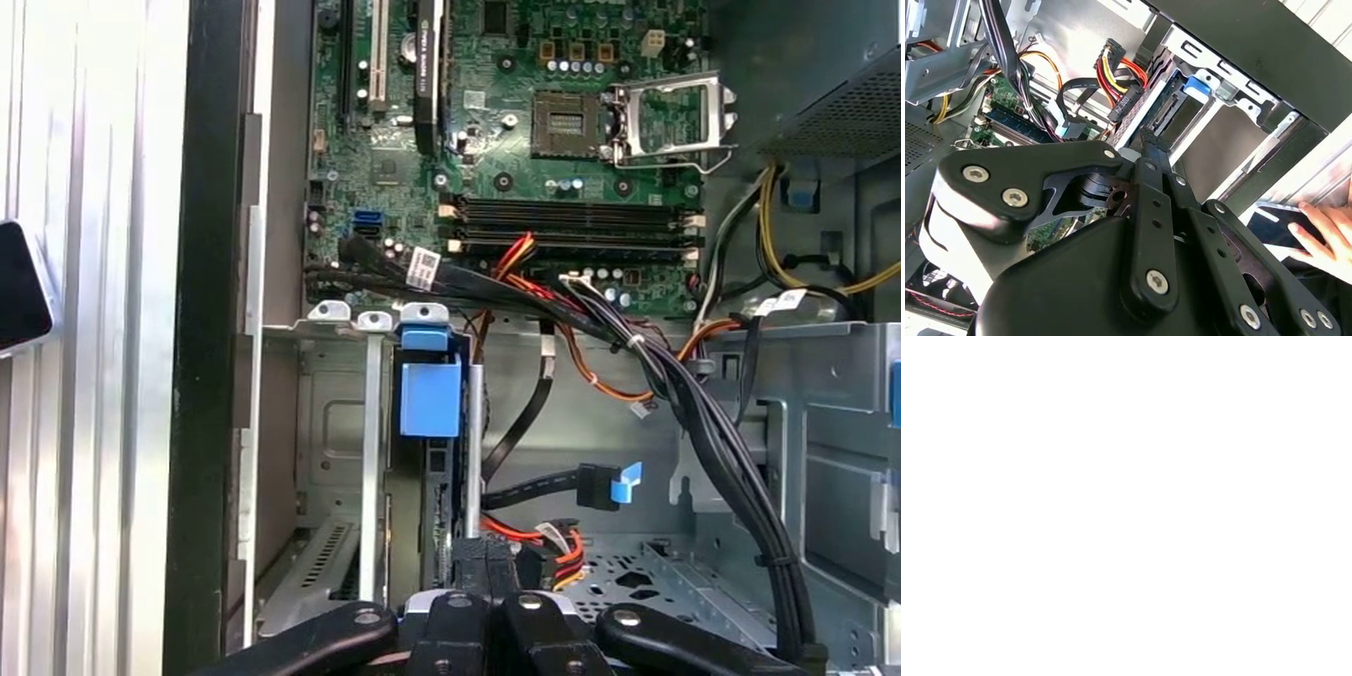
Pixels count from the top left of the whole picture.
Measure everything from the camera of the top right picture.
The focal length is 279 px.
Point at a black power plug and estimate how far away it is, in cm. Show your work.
Location: (1123, 105)
Edges: (1112, 122), (1139, 85)
Size in the image = √((1139 − 1112)² + (122 − 85)²) = 46 px
Actual size ≈ 2.6 cm
Distance from the camera = focal length × actual size ÷ size in the image = 279 × 2.6 ÷ 46 = 15.8 cm
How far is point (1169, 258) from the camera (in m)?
0.072
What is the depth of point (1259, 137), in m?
0.195
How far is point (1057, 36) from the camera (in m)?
0.309
